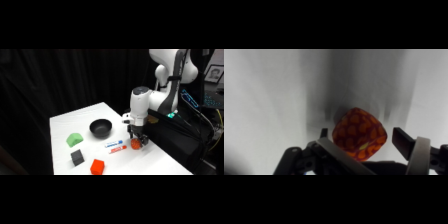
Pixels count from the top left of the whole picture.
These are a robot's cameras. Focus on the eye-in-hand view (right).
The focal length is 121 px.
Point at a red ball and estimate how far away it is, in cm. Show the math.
Position in the image: (359, 134)
Edge pixels: (341, 119), (379, 149)
Size in pixels = sqrt((379 - 341)^2 + (149 - 119)^2) = 48 px
True size: about 5.8 cm
Distance from the camera = focal length * true size / size in pixels = 121 * 5.8 / 48 = 14.6 cm
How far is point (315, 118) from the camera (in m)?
0.177
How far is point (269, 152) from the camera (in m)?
0.187
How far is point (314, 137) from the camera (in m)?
0.185
